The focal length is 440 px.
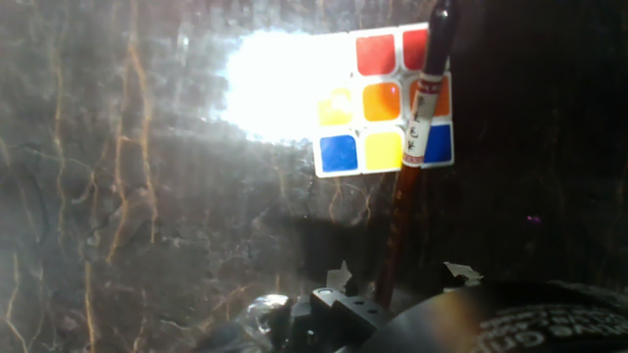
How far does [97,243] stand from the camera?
246 millimetres

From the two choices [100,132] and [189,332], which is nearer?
[100,132]

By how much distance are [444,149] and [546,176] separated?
90mm

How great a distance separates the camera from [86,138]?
0.770 feet

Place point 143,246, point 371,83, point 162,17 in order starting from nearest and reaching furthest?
point 371,83, point 162,17, point 143,246

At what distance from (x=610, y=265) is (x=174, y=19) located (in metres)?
0.261

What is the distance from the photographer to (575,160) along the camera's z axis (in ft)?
0.748

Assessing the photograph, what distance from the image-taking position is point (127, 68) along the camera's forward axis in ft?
0.744

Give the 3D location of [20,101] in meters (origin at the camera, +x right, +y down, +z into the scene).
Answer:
(-0.156, -0.041, 0.232)

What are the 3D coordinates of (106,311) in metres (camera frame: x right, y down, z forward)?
(-0.122, 0.075, 0.255)

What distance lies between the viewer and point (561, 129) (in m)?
0.225

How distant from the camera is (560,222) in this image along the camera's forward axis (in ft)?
0.771

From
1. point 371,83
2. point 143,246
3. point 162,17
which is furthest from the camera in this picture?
point 143,246

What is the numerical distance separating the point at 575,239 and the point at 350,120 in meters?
0.149

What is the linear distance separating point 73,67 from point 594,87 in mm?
262

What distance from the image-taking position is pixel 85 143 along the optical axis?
23.5cm

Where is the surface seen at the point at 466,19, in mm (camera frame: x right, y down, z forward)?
(71, -78, 217)

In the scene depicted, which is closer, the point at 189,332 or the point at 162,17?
the point at 162,17

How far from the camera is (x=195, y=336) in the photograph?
256mm

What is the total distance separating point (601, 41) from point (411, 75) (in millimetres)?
116

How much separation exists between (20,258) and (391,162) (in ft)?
0.708

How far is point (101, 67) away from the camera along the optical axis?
0.746ft
